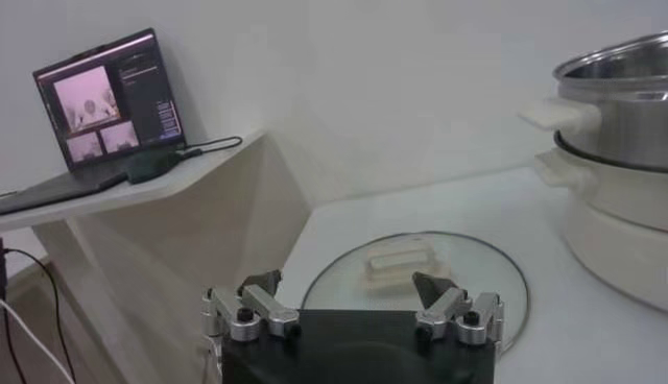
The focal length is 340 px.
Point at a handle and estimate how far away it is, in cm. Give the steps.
Pixel: (557, 114)
Edge pixels: (521, 111), (601, 118)
Apparent span = sqrt((601 - 521)**2 + (118 - 111)**2) = 80 px
Real span ~ 7.3 cm
Distance from the camera = focal length * real span / apparent span = 340 * 7.3 / 80 = 31.0 cm
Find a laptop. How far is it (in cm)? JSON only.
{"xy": [105, 91], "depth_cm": 78.3}
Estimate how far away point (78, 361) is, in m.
1.096
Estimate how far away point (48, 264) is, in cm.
104.3
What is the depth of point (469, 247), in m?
0.497
